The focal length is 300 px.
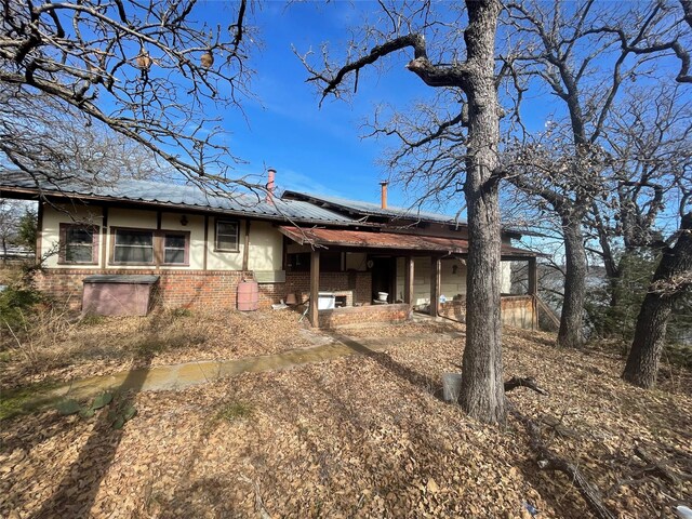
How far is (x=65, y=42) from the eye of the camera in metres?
2.43

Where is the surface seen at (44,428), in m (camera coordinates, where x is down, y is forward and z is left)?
(1.73, 3.04, 3.08)

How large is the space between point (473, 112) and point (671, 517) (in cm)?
449

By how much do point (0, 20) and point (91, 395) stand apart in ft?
14.9

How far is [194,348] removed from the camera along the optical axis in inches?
223

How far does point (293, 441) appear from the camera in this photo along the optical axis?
3.15 metres

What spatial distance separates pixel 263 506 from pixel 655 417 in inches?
208

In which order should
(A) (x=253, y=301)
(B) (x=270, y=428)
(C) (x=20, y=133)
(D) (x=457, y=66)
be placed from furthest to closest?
(A) (x=253, y=301) → (C) (x=20, y=133) → (D) (x=457, y=66) → (B) (x=270, y=428)

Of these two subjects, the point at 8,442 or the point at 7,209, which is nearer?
the point at 8,442

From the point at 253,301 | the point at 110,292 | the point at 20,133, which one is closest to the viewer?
the point at 20,133

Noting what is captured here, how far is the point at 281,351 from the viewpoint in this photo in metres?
5.97

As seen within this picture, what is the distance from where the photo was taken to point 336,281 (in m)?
11.4

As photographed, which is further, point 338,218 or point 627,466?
point 338,218

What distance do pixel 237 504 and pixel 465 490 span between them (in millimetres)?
1946

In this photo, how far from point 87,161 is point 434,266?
990cm

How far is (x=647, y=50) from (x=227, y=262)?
42.3ft

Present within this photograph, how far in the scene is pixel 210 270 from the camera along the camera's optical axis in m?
9.15

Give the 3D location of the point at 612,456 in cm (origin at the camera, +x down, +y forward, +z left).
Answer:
(208, 313, -280)

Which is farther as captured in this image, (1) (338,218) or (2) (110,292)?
(1) (338,218)

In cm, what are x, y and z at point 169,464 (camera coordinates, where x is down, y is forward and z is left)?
(186, 269, 160)

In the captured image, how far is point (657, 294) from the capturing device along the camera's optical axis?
5223 mm

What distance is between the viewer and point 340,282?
11430mm

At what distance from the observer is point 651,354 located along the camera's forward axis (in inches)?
205
